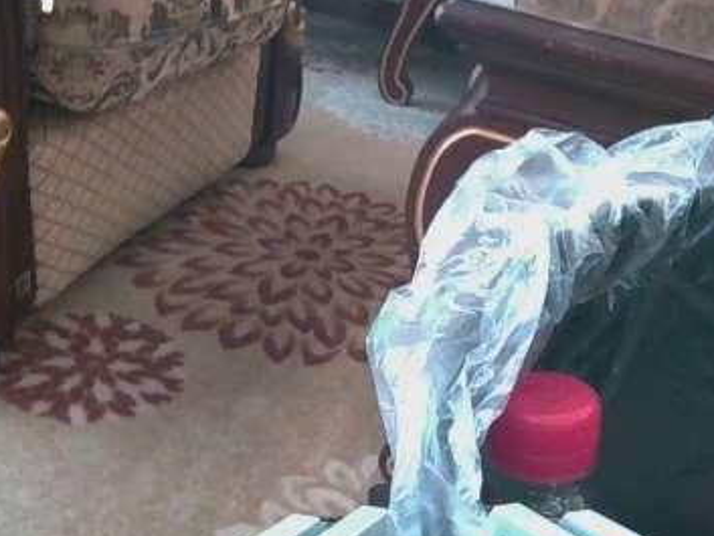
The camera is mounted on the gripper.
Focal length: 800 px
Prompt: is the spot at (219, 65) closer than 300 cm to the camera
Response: Yes.

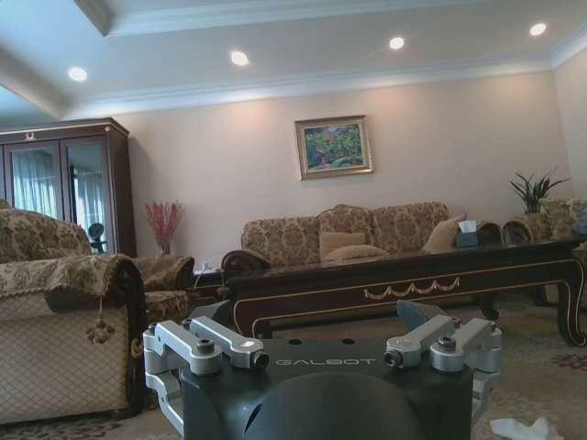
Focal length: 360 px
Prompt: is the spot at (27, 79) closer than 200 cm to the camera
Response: No.

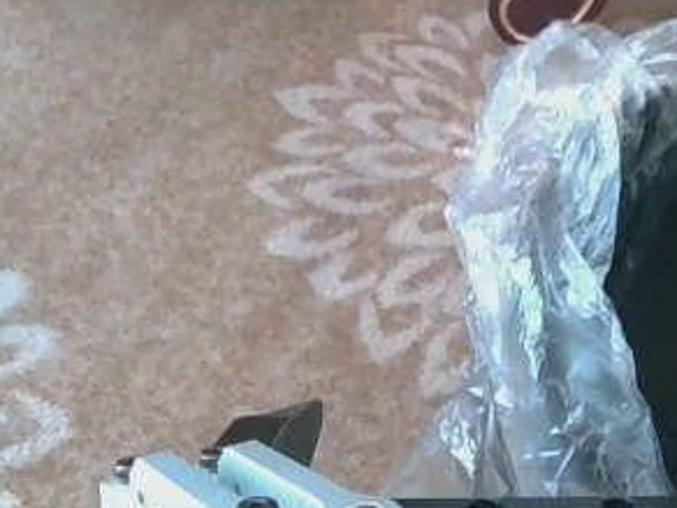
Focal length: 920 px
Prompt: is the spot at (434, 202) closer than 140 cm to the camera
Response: Yes.

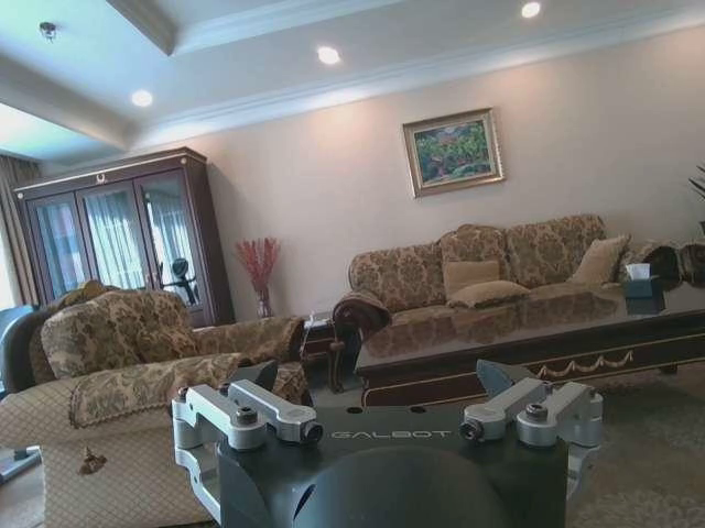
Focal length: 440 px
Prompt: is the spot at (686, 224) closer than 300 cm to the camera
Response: No.

